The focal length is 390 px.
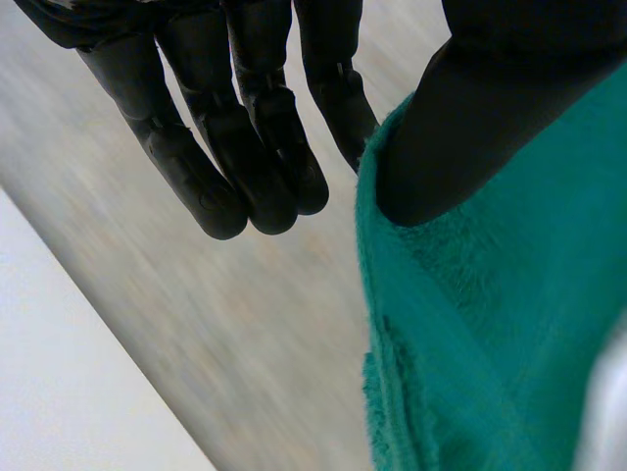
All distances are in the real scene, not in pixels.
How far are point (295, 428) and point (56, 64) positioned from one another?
2.296 ft

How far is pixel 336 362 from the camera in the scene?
1.852 ft

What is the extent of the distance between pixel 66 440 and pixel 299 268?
1.346 feet

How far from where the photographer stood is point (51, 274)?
1.948ft

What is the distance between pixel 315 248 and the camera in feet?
1.911

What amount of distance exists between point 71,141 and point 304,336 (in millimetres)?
490

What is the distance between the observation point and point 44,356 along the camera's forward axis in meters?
0.561

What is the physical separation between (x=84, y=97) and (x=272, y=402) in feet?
1.876

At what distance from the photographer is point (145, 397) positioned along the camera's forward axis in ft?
1.880

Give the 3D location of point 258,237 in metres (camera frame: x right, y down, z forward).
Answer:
(-0.086, -0.001, 0.589)

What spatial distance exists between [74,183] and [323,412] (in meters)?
0.531

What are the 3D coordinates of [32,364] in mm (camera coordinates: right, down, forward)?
(-410, 183, 555)

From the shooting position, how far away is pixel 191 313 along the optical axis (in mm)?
587

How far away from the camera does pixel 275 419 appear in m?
0.562

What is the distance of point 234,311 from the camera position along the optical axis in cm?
58.3

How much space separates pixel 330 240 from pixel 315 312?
0.109 meters

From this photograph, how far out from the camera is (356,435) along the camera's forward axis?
552mm

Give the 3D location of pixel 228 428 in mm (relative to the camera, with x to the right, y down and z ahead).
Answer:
(-127, 280, 566)
